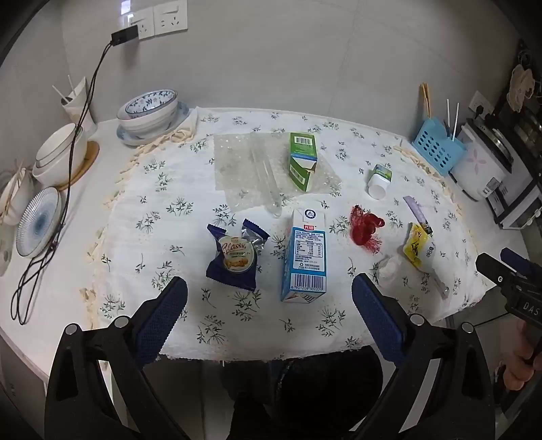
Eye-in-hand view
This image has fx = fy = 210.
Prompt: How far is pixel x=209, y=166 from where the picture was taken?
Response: Roughly 37.8cm from the viewpoint.

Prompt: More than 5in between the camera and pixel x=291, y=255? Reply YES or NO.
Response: YES.

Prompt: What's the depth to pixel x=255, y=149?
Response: Approximately 41.5cm.

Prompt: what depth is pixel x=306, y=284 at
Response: Maybe 21.4cm.

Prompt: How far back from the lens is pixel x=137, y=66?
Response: It's about 34.8cm away.

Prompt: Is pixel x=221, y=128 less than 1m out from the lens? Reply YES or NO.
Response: YES.

